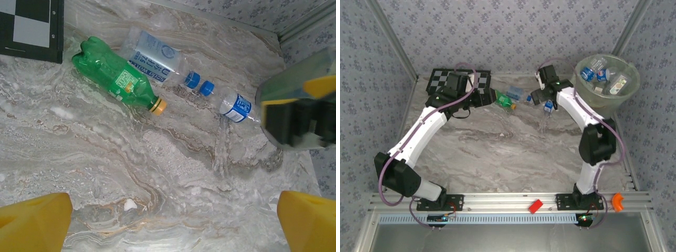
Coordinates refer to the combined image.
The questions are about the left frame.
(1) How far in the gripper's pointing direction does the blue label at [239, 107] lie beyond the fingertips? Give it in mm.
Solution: 344 millimeters
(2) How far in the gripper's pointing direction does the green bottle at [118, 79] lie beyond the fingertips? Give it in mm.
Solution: 243 millimeters
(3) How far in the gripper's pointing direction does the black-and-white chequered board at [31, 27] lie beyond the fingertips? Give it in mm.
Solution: 244 millimeters
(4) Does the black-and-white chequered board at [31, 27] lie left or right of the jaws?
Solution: Left
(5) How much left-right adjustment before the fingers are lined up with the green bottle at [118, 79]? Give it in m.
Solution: 0.08 meters left
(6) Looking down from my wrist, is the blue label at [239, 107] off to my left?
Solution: No
